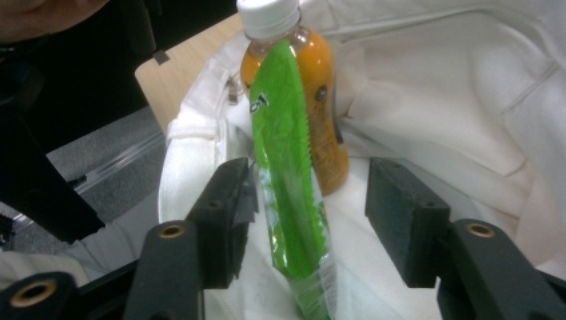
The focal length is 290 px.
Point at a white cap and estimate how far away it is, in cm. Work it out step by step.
Position in the image: (270, 16)
Endpoints: (242, 19), (298, 19)
Span in the image = 298 - 242 = 56 px
True span ≈ 2.9 cm
Depth = focal length * true span / span in the image = 290 * 2.9 / 56 = 15.0 cm
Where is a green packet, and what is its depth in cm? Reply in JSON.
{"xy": [301, 260], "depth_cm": 9.0}
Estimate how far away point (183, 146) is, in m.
0.167
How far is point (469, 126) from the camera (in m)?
0.233
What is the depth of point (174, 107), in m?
0.404
